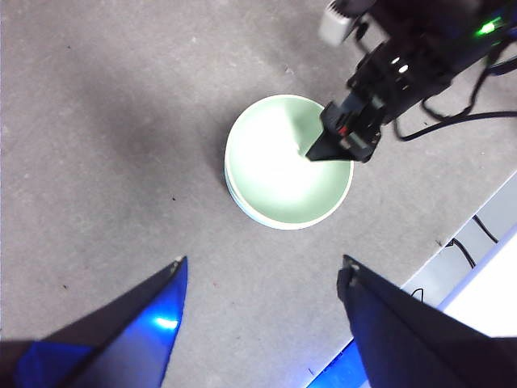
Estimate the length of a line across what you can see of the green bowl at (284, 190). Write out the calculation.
Physical size ≈ 14.4 cm
Edges: (251, 105), (315, 222)
Size in the image = √((315 − 251)² + (222 − 105)²) = 133 px
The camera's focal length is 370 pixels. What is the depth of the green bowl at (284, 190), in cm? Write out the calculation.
Depth = focal length × physical size / size in the image = 370 × 14.4 / 133 = 40.1 cm
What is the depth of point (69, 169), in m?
0.43
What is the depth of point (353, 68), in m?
0.51
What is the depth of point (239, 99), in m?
0.48
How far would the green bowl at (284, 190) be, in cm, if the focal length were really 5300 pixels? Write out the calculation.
Depth = focal length × physical size / size in the image = 5300 × 14.4 / 133 = 573.8 cm
